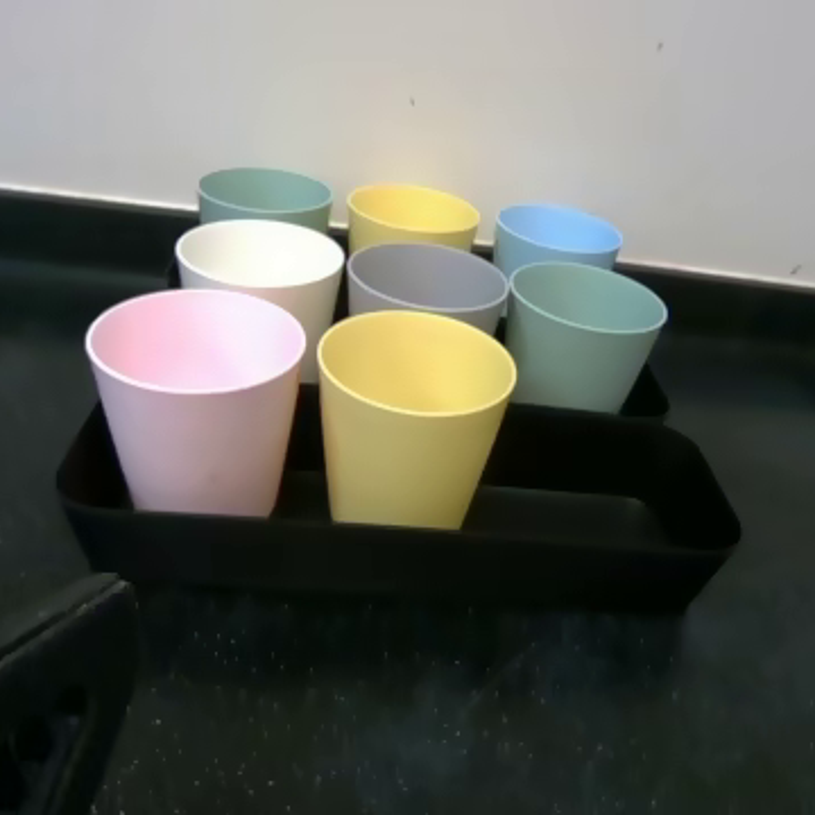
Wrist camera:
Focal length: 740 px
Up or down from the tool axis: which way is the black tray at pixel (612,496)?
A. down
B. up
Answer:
A
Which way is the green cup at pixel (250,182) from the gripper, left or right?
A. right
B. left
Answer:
B
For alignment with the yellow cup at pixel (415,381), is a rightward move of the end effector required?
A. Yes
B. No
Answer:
B
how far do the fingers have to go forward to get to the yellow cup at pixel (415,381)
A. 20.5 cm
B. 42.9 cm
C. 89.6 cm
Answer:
A
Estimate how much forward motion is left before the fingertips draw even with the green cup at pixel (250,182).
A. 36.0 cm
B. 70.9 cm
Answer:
A
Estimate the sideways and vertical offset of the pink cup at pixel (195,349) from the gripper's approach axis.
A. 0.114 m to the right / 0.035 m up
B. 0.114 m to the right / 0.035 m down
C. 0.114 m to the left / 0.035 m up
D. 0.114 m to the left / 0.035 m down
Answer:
D
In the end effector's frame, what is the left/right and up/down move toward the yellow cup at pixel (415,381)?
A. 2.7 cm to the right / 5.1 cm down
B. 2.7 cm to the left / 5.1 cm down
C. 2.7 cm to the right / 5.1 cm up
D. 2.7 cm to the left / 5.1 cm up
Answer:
B
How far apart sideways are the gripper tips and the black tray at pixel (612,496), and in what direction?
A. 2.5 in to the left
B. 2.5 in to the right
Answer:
B
